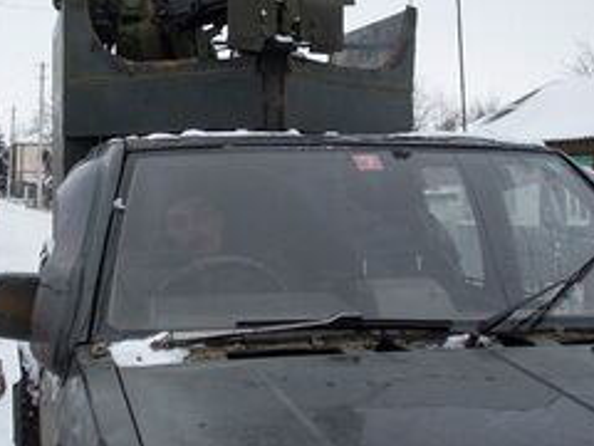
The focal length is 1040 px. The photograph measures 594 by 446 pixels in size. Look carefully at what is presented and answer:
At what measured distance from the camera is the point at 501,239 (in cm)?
303

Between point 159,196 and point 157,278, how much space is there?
286 millimetres

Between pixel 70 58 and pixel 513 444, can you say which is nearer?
pixel 513 444

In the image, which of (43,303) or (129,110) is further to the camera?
(129,110)

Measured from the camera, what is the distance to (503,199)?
3.21m

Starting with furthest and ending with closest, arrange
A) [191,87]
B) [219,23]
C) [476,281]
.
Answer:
1. [219,23]
2. [191,87]
3. [476,281]

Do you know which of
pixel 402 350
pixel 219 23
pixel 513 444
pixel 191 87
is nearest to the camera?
pixel 513 444

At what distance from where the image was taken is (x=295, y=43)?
209 inches

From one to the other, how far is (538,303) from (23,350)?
2763 millimetres

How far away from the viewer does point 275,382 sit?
7.23 feet

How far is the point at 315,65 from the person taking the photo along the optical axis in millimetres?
5109

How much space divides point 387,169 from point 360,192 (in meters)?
0.15

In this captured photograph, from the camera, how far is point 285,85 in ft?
16.1

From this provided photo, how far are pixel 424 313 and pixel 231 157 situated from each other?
30.3 inches

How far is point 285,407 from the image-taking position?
2.04 m

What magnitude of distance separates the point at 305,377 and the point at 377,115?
132 inches

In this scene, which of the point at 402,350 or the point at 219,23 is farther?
the point at 219,23

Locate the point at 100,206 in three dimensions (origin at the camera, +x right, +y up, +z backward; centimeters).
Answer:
(-53, 4, -287)

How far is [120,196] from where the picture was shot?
113 inches

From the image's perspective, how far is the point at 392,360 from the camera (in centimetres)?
237

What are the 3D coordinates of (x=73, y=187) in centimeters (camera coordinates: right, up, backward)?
(-71, 11, -337)

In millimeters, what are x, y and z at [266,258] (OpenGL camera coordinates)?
(-82, -98, -2824)

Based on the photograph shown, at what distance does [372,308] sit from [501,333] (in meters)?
0.34
